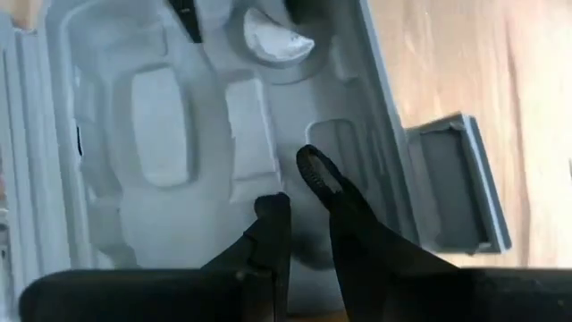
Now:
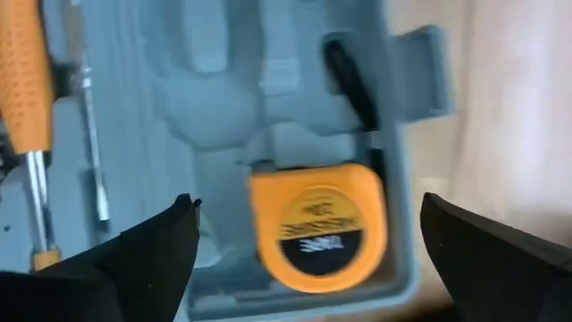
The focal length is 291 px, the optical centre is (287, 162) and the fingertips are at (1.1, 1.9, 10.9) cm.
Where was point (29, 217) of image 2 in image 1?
out of view
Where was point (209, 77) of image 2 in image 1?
[170, 188]
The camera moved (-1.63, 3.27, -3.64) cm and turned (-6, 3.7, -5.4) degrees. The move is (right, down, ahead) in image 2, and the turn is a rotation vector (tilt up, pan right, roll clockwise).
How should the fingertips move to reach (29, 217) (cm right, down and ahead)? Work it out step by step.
Same point in image 1: out of view, so can't triangulate
Estimated depth ≈ 13.3 cm
Right of the camera ≈ -12.0 cm
Down from the camera ≈ 2.6 cm
Offset = (right, down, depth) − fingertips = (-12.0, 2.6, 13.3) − (1.1, 1.9, 10.9) = (-13.1, 0.7, 2.4) cm
Would the fingertips close on that exact spot? no
